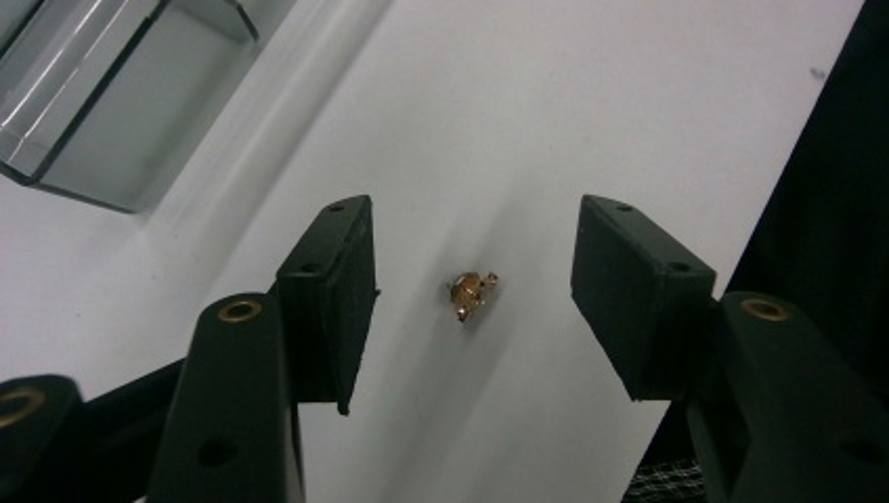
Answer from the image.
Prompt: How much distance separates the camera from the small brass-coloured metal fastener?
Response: 12.9 cm

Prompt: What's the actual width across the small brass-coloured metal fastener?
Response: 1.5 cm

